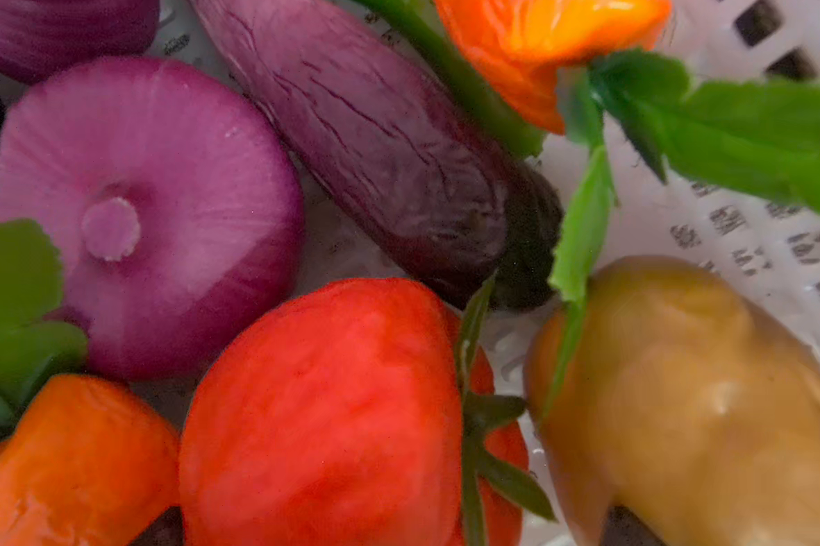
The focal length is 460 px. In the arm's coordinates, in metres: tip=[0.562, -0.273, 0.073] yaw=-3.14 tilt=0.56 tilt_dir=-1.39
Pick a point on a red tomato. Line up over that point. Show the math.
Red tomato: at (330, 479)
Spot straight below the gripper: (394, 535)
Offset right in the picture: about -0.007 m
Offset up in the picture: about 0.019 m
Picture right, in the arm's axes = (cos(yaw), sin(yaw)) = (cos(-3.14), sin(-3.14)) = (-1.000, -0.002)
Picture up, in the arm's axes = (-sin(yaw), cos(yaw)) = (0.002, -1.000)
Move = offset right * picture right + offset up * picture up = -0.007 * (-1.000, -0.002) + 0.019 * (0.002, -1.000) = (0.007, -0.019) m
Goal = tip + move = (0.562, -0.273) + (0.007, -0.019) = (0.569, -0.292) m
Distance to move = sqrt(0.007^2 + (-0.019)^2) = 0.02025 m
Already lined up (within 0.02 m)? 0.02025 >= 0.02, so no
